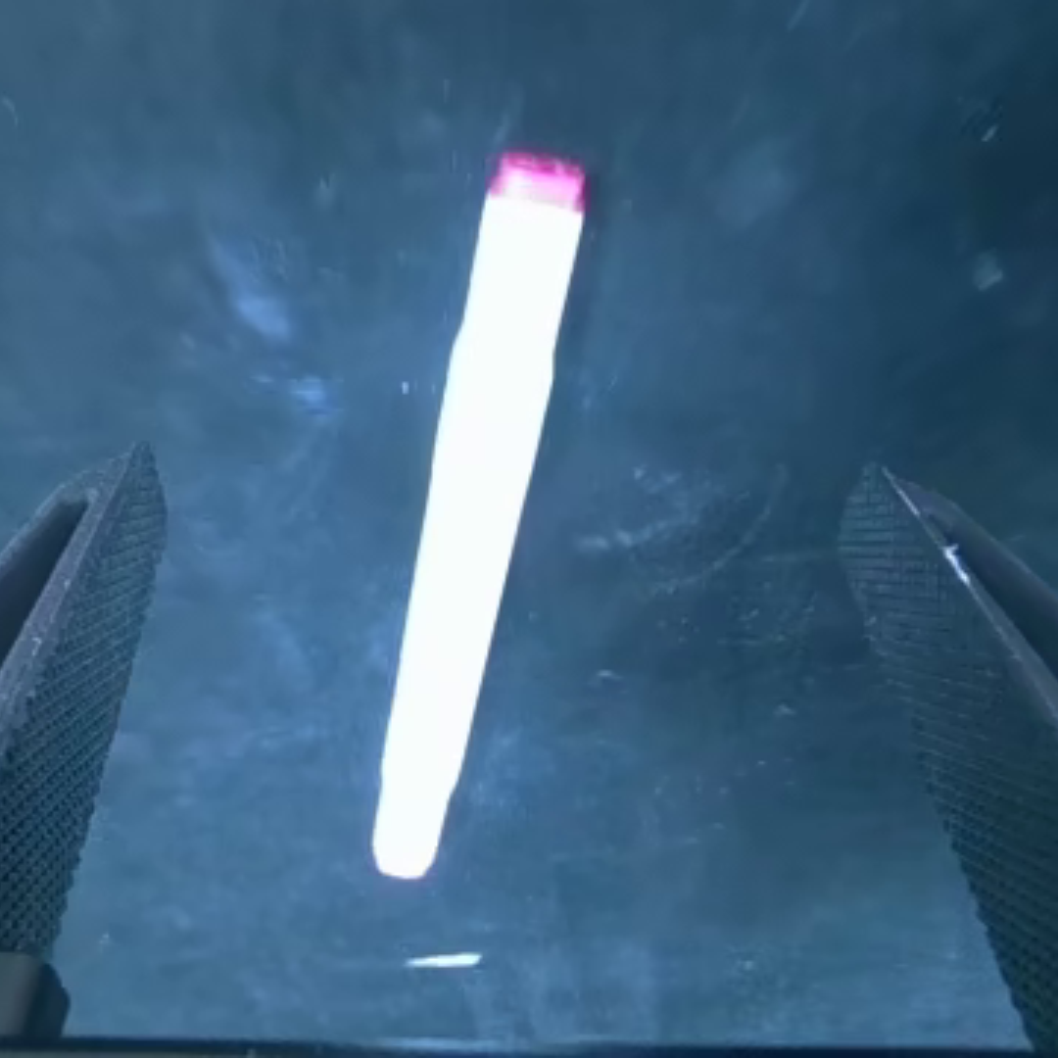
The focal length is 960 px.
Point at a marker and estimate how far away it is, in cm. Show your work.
Location: (474, 504)
Edges: (424, 506), (518, 526)
Size in pixels = √((518 - 424)² + (526 - 506)²) = 96 px
Actual size ≈ 1.7 cm
Distance = focal length · actual size / size in pixels = 960 · 1.7 / 96 = 17.0 cm
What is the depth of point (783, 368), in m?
0.159
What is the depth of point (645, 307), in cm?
15.5
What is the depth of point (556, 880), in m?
0.233
